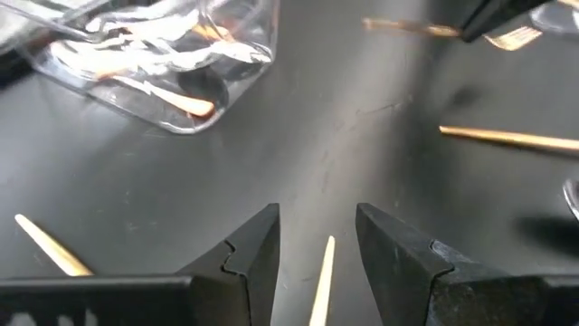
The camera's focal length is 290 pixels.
If you reflected this image in a mirror held along its side edge, would the reflection show the slim gold utensil located at (63, 258) to the left or right of the fork located at (527, 34)?
right
If this photo were flipped horizontally, which side would the slim gold utensil located at (63, 258) be on, right or left?
right
Were the fork located at (527, 34) swapped with the thin gold stick located at (320, 307), would the fork located at (527, 34) move toward the right side of the frame?
no
Suppose the thin copper stick located at (523, 139) and the thin gold stick located at (320, 307) were aligned directly in front of the lens, one behind the other. Which would be hidden, the thin gold stick located at (320, 307) or the thin copper stick located at (523, 139)?
the thin copper stick
Moving the thin copper stick located at (523, 139) the greatest distance sideways to touch a side border, which border, right or left, would it touch?
left
